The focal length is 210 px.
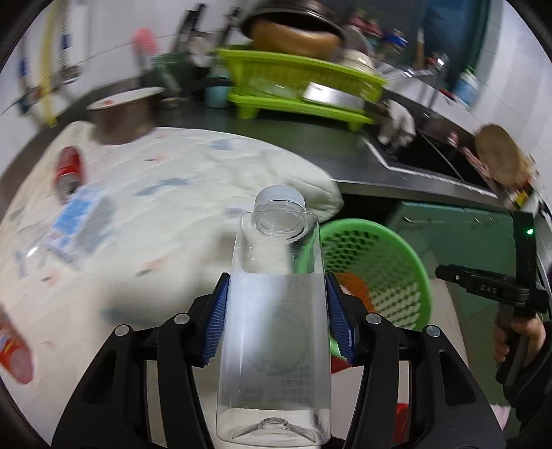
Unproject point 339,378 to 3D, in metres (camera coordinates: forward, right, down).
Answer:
(0.756, 0.283, 0.707)

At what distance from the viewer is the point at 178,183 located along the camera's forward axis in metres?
0.29

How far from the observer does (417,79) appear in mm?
632

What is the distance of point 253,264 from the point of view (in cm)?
12.2

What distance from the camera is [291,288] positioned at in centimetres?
10.8

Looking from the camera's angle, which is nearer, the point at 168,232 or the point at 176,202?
the point at 168,232

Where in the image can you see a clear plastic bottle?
(276, 311)

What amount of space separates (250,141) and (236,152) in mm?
52

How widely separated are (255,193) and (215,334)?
0.24 m

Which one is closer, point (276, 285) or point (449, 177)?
point (276, 285)

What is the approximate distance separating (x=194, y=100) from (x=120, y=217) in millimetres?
479

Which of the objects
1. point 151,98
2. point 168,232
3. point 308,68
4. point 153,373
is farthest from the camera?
point 308,68

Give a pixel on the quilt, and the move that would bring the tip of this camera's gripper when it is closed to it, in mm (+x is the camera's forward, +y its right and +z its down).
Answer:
(193, 173), offset (179, -132, -113)

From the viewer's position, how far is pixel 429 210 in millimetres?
481

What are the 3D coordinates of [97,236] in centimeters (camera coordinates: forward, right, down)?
(21.0, -24.4, 1.8)

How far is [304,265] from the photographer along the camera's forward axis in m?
0.12

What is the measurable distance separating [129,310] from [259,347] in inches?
6.74

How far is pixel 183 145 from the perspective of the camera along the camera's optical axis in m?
0.36

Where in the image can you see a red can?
(69,171)

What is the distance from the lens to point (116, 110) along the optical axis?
0.28m
